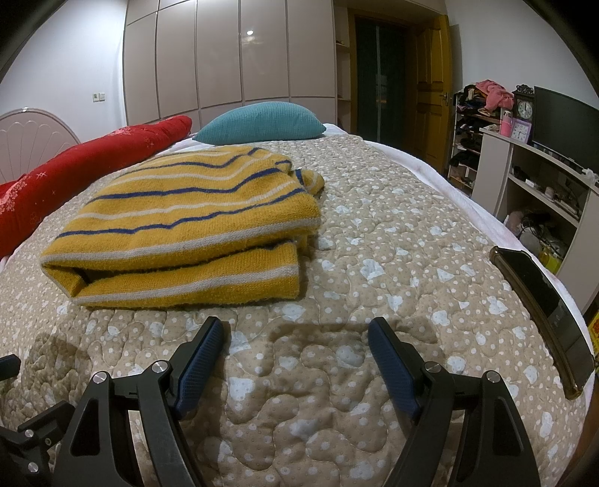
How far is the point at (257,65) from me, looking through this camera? 144.5 centimetres
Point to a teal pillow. (258,122)
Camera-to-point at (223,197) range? 15.4 centimetres
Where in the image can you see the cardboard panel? Not found
